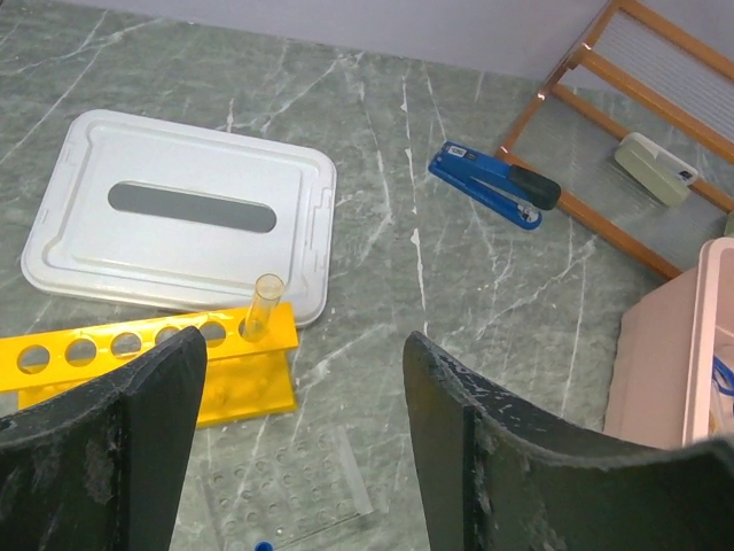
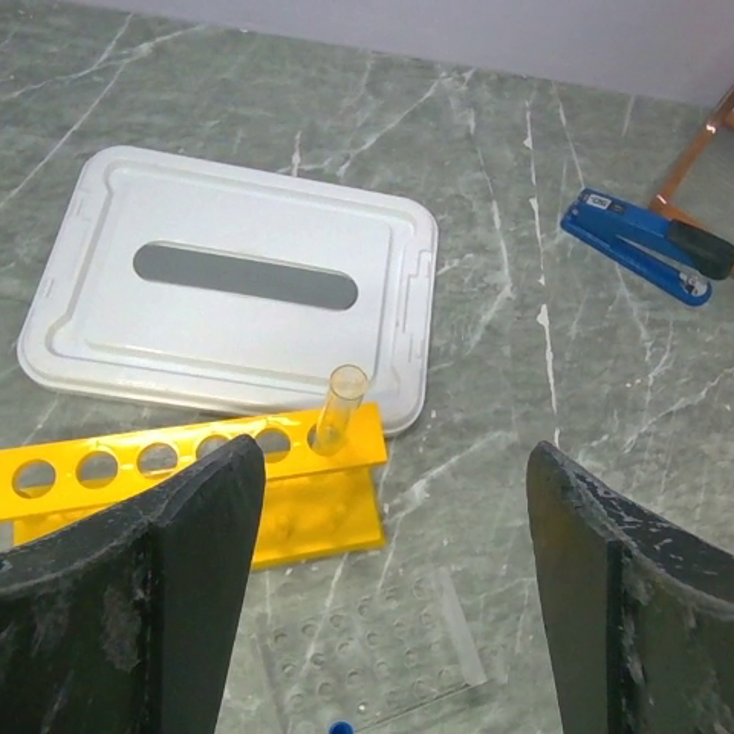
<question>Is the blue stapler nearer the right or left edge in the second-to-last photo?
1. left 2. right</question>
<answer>2. right</answer>
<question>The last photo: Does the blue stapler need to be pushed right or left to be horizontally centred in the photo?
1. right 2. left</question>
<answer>2. left</answer>
